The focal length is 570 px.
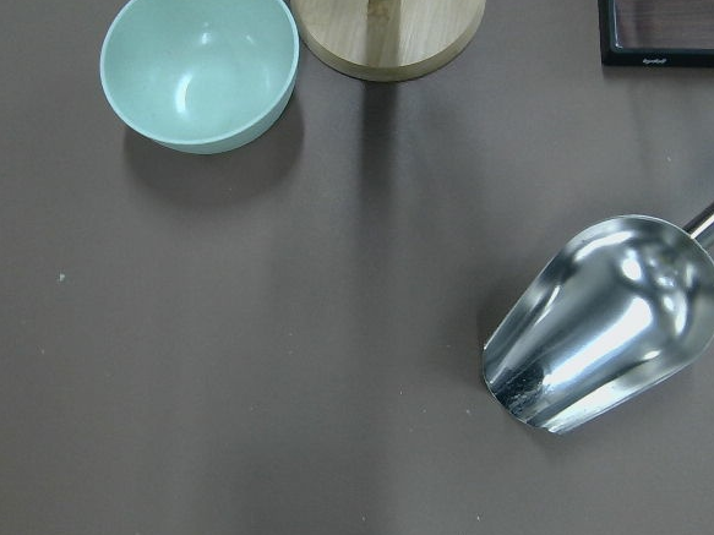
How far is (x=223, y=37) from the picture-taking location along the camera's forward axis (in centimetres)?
42.3

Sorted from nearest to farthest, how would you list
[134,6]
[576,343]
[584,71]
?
[576,343] → [134,6] → [584,71]

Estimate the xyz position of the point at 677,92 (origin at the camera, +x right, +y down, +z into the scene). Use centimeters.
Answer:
(23.3, -12.7, 41.0)

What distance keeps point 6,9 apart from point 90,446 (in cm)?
35.9

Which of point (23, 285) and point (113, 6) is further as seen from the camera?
point (113, 6)

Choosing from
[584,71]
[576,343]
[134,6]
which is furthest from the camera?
[584,71]

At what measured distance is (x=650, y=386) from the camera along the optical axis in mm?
338

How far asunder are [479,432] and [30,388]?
302mm

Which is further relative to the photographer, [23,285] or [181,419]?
[23,285]

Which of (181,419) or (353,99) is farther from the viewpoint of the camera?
(353,99)

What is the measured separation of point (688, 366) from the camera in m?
0.366

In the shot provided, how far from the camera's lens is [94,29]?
1.467ft

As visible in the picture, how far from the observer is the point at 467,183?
40.2 centimetres

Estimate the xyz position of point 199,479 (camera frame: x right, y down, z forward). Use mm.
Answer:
(-102, 136, 366)

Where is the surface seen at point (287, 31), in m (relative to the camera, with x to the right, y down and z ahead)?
(-0.048, -0.161, 0.382)

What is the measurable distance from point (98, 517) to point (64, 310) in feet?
0.459

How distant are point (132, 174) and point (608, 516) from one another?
0.393 metres

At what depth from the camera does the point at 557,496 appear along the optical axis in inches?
13.88

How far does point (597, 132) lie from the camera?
406mm

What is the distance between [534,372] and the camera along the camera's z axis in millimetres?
357

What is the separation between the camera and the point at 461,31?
0.418 meters

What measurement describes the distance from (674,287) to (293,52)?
0.929 feet
